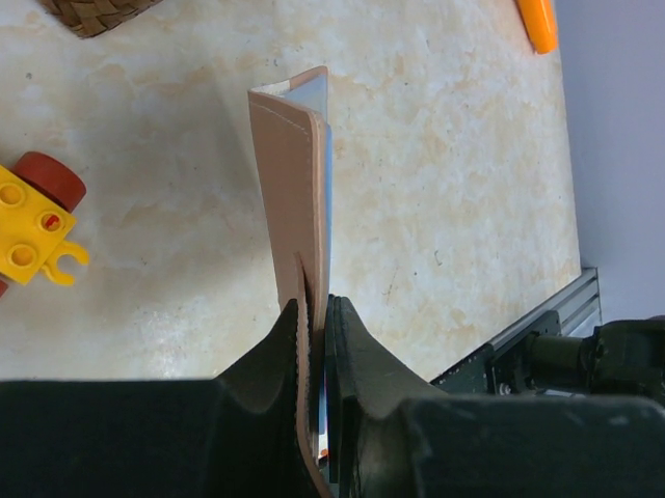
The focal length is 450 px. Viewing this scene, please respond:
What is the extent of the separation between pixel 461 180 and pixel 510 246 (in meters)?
0.128

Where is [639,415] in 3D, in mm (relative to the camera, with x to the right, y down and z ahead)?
(23, 13, 34)

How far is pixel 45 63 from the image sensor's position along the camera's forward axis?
194 millimetres

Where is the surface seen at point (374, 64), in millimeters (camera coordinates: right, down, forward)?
(33, -148, 360)

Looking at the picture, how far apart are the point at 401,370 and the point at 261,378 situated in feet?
0.094

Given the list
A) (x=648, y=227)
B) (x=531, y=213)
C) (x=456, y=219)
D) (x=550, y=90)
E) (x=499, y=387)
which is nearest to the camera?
(x=456, y=219)

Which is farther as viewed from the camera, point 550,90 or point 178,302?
point 550,90

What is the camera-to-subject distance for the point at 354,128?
13.37 inches

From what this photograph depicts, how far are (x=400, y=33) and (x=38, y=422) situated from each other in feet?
1.358

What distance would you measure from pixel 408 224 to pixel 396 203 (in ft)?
0.079

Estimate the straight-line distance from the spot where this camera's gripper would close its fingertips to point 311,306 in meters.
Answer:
0.029

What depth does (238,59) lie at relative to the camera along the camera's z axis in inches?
10.50

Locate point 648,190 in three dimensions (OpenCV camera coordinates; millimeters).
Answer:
(472, -88, 676)

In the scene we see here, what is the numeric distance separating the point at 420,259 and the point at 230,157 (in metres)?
0.203

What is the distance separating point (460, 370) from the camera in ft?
1.433

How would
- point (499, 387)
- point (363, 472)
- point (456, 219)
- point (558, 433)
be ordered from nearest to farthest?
point (558, 433) < point (363, 472) < point (456, 219) < point (499, 387)

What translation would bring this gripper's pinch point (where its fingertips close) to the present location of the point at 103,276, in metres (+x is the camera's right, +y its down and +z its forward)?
(-0.105, -0.006, 0.060)

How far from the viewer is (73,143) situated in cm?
20.1

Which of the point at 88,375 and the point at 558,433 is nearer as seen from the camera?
the point at 558,433

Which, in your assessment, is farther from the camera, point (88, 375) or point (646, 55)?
point (646, 55)

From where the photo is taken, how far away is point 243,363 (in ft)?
0.305

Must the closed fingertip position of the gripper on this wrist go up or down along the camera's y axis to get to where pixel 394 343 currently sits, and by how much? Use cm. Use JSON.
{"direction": "down", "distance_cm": 5.8}

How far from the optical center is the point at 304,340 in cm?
10.7

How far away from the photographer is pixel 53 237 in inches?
6.69

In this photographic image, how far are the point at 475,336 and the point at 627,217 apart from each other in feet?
1.366

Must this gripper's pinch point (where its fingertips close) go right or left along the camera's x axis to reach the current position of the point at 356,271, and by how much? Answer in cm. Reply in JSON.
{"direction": "right", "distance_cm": 2.2}

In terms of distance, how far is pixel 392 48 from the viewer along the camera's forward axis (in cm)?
37.7
